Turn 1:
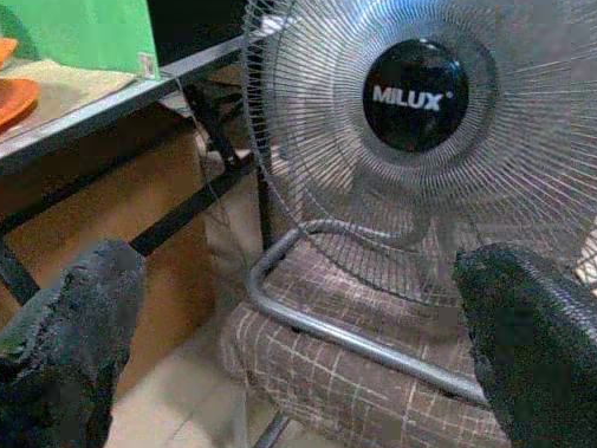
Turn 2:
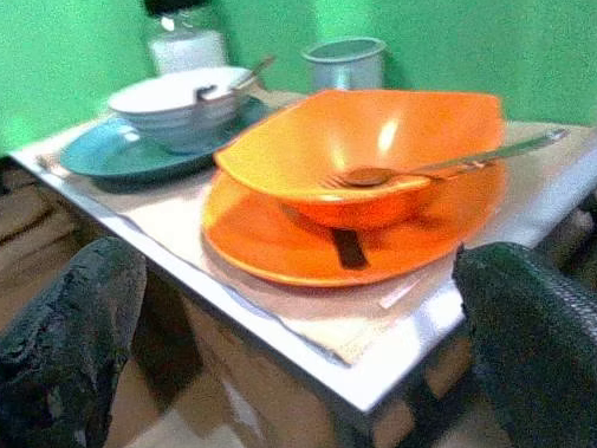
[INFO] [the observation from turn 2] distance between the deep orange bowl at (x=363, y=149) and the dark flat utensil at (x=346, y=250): 11.6 centimeters
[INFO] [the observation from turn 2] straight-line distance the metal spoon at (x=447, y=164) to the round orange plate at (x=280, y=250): 11.7 centimeters
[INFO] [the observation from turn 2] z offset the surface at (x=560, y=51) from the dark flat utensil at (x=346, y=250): 8.6 centimeters
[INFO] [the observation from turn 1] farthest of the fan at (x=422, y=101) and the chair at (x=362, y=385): the chair
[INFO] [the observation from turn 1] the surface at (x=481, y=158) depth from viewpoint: 39.7 centimeters
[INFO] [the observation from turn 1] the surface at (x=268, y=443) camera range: 81.4 centimeters
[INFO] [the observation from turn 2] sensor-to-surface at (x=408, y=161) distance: 36.7 centimeters
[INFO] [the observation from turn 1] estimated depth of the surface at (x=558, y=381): 7.0 centimeters
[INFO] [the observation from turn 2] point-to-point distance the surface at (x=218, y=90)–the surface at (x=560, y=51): 33.8 centimeters
